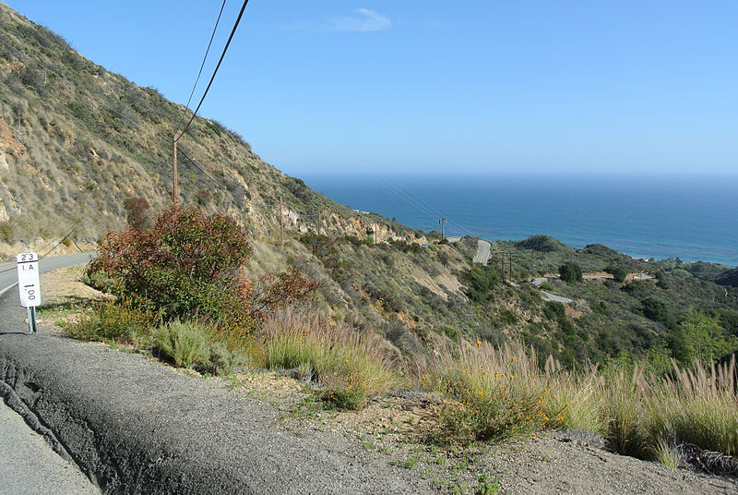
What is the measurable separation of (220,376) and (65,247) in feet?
62.3

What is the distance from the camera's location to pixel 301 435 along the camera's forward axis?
4.64 meters

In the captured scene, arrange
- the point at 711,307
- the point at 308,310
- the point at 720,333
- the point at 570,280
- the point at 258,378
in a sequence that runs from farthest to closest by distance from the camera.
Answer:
1. the point at 570,280
2. the point at 711,307
3. the point at 720,333
4. the point at 308,310
5. the point at 258,378

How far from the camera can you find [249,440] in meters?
4.39

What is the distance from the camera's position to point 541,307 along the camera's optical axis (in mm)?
46594

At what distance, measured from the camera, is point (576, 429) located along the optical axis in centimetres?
525

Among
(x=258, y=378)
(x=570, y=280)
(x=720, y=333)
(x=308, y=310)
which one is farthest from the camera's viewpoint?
(x=570, y=280)

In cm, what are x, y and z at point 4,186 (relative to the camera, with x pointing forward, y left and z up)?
(2303, 1608, 270)

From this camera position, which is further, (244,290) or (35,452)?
(244,290)

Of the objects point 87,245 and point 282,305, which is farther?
point 87,245

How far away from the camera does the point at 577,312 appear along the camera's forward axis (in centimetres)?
4872

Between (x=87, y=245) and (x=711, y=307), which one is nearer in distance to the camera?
(x=87, y=245)

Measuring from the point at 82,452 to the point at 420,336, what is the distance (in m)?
22.9

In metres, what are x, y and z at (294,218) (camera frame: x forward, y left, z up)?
(47.56, 6.76, 2.65)

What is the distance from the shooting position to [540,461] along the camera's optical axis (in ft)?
14.1

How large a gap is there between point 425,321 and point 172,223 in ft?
72.0

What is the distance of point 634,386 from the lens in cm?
591

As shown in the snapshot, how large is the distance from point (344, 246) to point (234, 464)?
3411 cm

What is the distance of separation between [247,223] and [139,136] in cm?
1167

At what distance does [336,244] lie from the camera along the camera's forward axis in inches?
1478

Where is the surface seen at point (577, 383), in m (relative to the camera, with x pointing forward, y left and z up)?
(6.42, -2.56, -1.67)

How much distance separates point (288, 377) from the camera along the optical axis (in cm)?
695

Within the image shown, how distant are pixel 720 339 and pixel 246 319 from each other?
1517 inches
